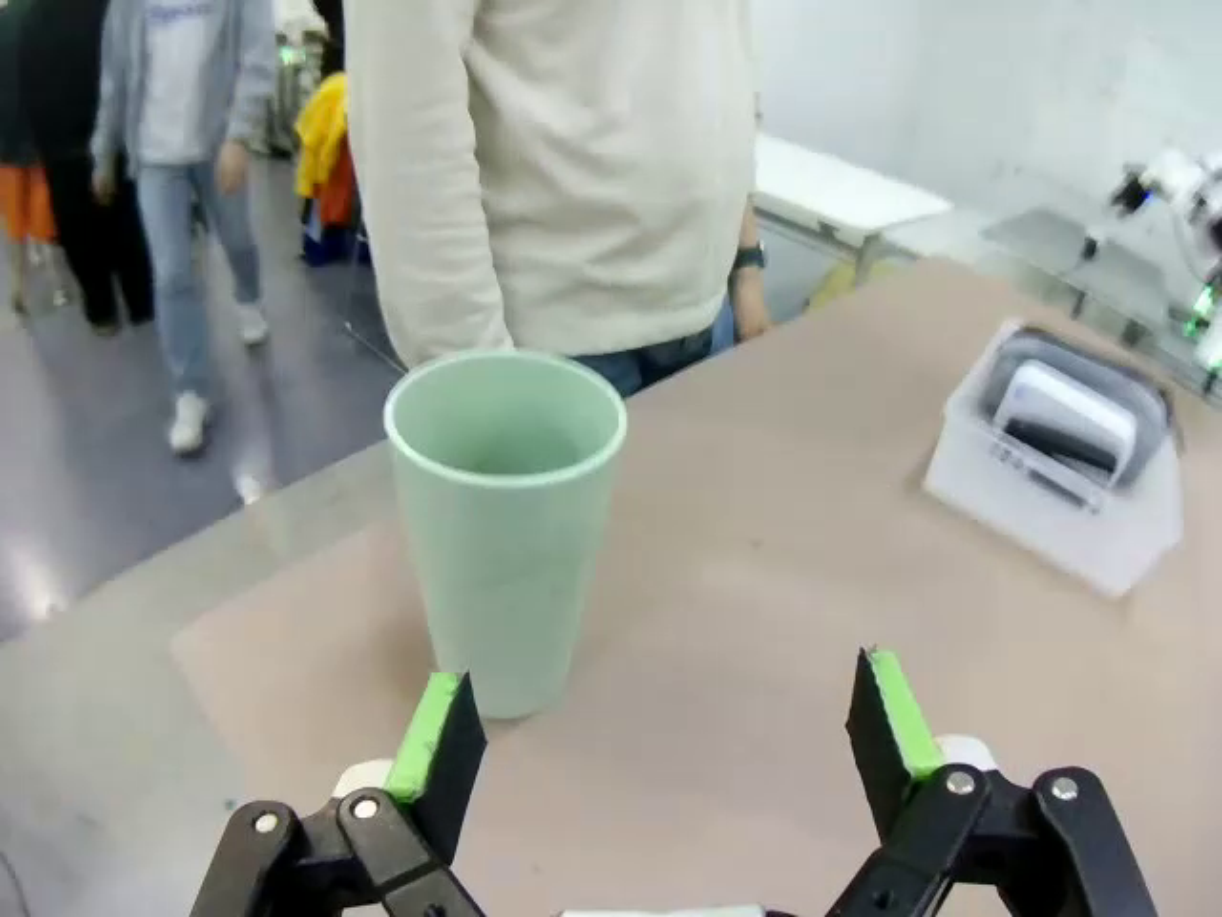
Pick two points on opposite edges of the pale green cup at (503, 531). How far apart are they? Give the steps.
True size ~ 7.4 cm
Opposite edges: (402, 508), (594, 553)
Apparent size = sqrt((594 - 402)**2 + (553 - 508)**2) = 197 px
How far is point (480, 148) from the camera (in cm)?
49.2
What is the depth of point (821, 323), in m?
0.729
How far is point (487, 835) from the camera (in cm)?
27.5
